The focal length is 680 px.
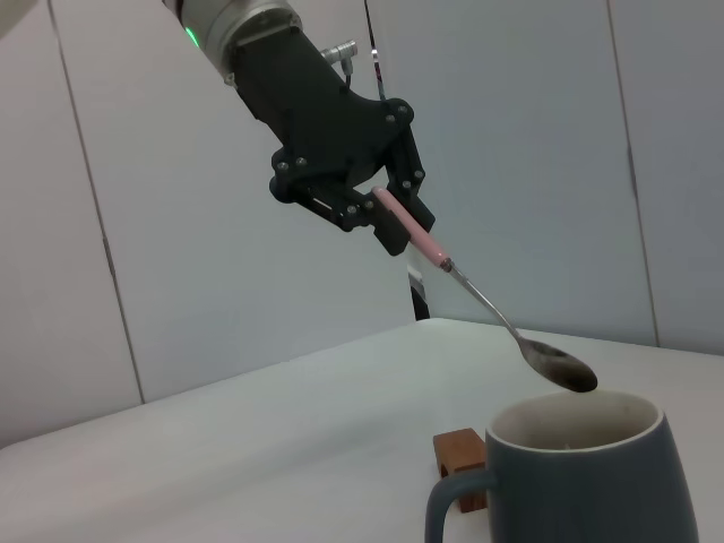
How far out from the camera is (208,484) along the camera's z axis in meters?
0.555

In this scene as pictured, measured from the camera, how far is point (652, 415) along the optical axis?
1.001 feet

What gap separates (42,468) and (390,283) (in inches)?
20.56

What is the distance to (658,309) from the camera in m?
0.689

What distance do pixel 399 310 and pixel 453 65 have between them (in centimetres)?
36.1

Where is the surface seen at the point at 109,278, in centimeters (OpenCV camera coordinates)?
(-31.6, 0.7, 83.6)

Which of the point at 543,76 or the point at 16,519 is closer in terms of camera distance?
the point at 16,519

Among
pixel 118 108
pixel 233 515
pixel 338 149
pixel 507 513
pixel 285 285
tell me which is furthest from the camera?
pixel 285 285

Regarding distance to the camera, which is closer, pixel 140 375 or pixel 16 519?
pixel 16 519

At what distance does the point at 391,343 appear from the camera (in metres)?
0.929

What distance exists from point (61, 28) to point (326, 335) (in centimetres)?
50.5

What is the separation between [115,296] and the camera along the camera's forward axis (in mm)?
841

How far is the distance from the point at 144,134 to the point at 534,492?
0.709 meters

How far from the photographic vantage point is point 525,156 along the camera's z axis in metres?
0.802

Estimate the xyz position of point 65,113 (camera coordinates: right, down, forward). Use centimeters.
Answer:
(-35.4, -18.5, 80.5)

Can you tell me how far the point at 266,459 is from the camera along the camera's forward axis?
0.587 metres

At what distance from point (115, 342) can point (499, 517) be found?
2.150 feet

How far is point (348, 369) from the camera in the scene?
2.735 ft

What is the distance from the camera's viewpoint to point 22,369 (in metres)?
0.798

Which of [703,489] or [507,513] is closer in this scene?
[507,513]

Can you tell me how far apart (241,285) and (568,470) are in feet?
2.249

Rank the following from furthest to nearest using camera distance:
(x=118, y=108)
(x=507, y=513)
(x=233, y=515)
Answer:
(x=118, y=108) → (x=233, y=515) → (x=507, y=513)

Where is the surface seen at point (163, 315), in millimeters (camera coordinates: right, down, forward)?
(-260, 53, 867)
